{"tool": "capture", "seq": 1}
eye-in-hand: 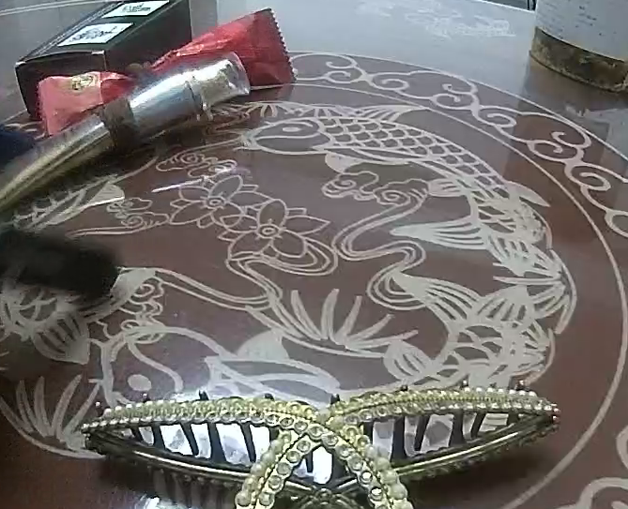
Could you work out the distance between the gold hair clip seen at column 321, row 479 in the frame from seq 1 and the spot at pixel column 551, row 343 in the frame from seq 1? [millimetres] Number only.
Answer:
68
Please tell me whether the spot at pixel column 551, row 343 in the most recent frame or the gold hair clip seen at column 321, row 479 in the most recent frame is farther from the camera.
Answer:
spot at pixel column 551, row 343 in the most recent frame
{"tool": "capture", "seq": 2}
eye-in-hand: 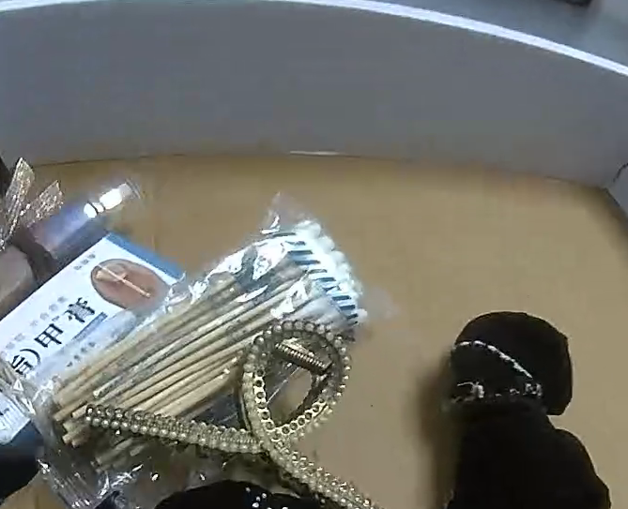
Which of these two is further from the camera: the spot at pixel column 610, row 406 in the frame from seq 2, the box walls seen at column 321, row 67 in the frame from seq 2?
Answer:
box walls seen at column 321, row 67 in the frame from seq 2
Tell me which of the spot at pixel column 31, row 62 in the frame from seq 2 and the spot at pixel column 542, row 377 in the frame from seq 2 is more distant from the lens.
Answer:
spot at pixel column 31, row 62 in the frame from seq 2
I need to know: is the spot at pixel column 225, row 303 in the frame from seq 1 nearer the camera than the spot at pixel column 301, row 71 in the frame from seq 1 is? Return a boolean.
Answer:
true
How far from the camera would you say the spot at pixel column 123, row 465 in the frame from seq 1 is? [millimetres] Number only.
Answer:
110
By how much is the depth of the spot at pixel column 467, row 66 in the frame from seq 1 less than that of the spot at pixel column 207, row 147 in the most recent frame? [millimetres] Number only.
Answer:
51
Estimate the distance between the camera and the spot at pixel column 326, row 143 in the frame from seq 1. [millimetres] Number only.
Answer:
210
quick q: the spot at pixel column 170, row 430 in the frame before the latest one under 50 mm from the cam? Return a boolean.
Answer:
false
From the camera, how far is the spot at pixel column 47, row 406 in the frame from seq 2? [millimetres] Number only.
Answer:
162
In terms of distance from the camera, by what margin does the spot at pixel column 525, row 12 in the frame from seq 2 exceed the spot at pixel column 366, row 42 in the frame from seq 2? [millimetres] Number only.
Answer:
2419
